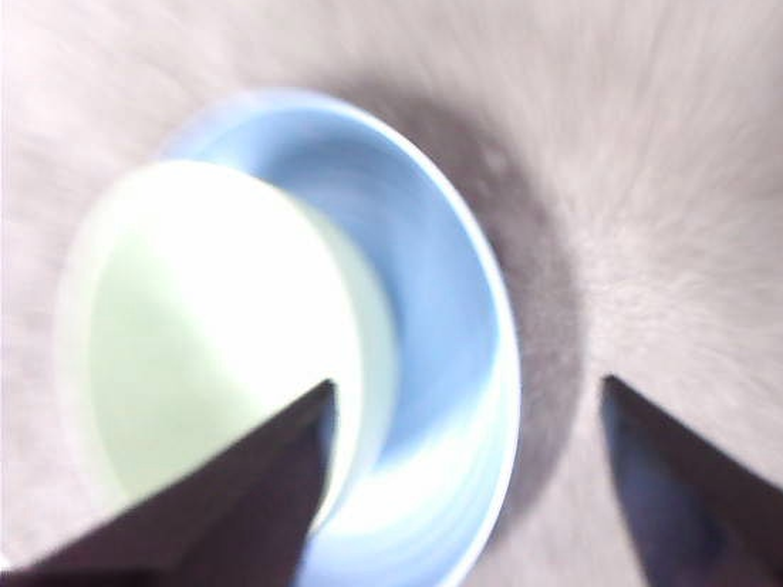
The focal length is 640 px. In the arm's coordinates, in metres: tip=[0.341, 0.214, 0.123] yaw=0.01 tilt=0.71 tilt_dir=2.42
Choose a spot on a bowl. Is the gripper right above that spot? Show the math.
Bowl: pixel (201, 333)
Going straight down, the gripper lands at: (624, 360)
Error right in the image ≈ -0.169 m
Error up in the image ≈ 0.002 m
Image right, in the arm's axes = (cos(yaw), sin(yaw)) = (cos(0.01), sin(0.01)) = (1.000, 0.010)
Image up, in the arm's axes = (-sin(yaw), cos(yaw)) = (-0.010, 1.000)
Move = error right · image right + error up · image up = -0.169 · (1.000, 0.010) + 0.002 · (-0.010, 1.000) = (-0.169, 0.000) m
Target = tip + move = (0.341, 0.214) + (-0.169, 0.000) = (0.172, 0.214) m
Distance to move = √((-0.169)² + 0.000²) = 0.169 m
Lined up (within 0.02 m)? 0.169 ≥ 0.02, so no
